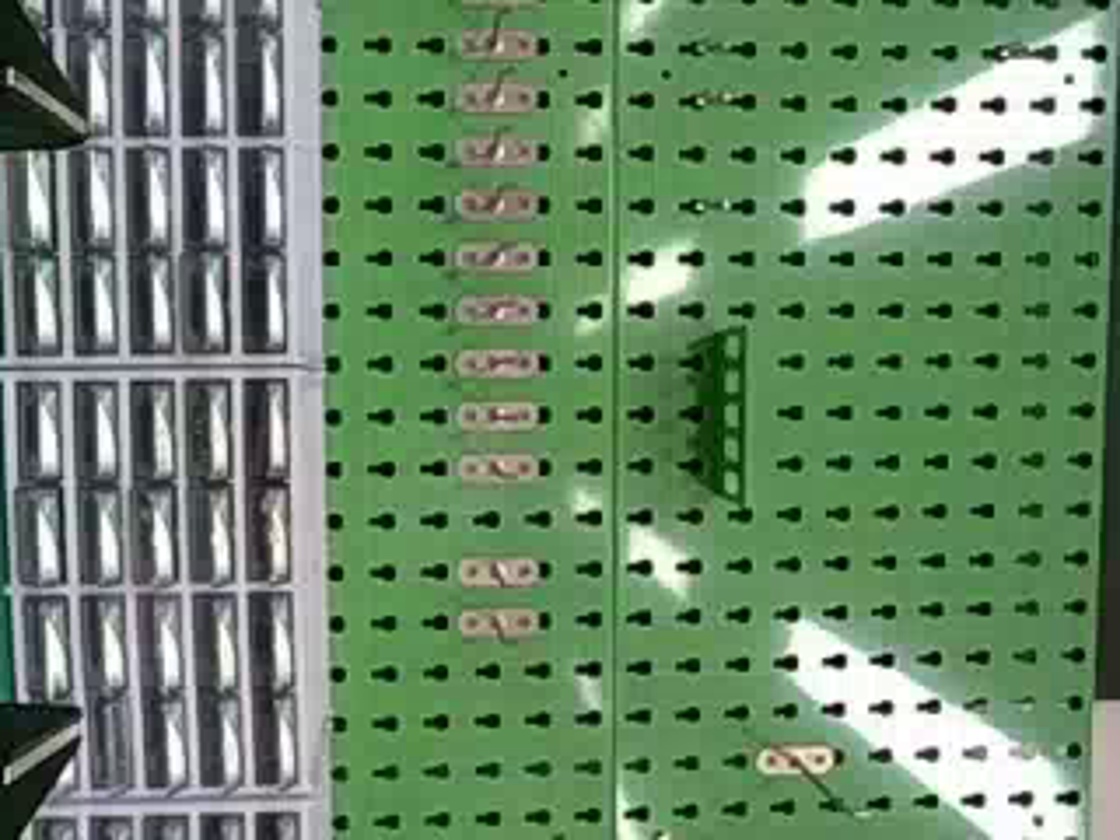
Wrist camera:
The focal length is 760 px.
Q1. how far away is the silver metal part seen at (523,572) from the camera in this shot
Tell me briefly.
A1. 72.6cm or so.

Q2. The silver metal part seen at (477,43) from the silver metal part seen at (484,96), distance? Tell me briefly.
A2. Just about 4.9cm.

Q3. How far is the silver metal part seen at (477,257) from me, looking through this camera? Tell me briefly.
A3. 71.4cm.

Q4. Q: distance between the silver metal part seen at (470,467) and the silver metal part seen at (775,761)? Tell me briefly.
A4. That's roughly 42.1cm.

